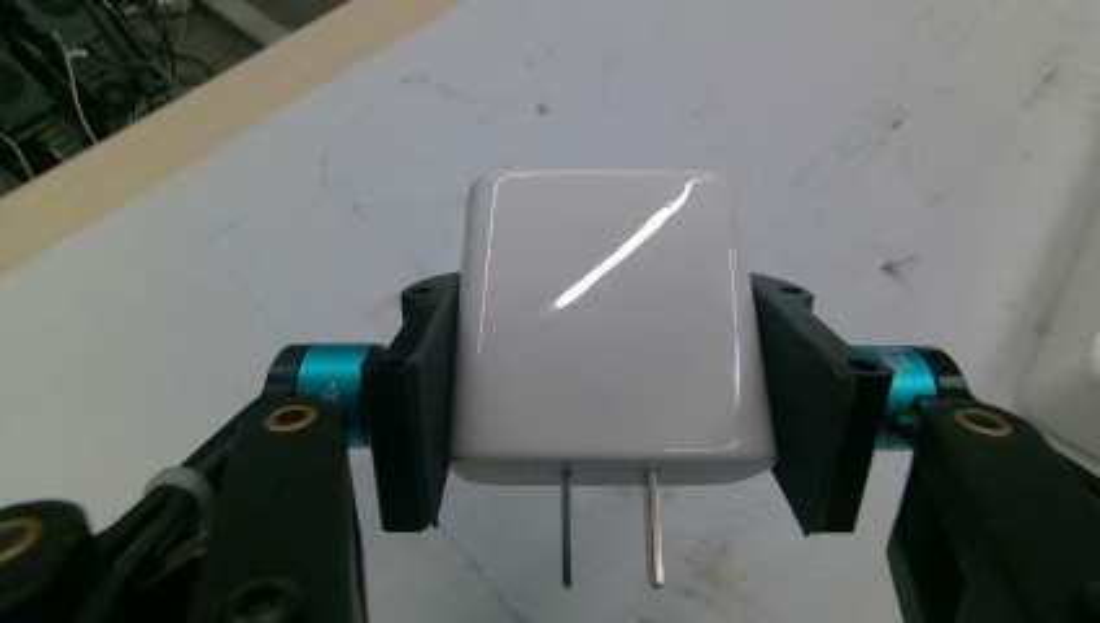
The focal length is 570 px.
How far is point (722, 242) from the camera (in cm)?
10.0
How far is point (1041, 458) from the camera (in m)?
0.066
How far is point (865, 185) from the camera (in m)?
0.220
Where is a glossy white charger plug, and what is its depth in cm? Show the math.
Pixel: (613, 393)
Edge pixels: (457, 378), (764, 378)
Size in the image = 764 - 457 = 307 px
Real size ≈ 5.0 cm
Distance = focal length · real size / size in the image = 570 · 5.0 / 307 = 9.3 cm
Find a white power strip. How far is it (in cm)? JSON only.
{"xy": [1064, 380], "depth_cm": 15.5}
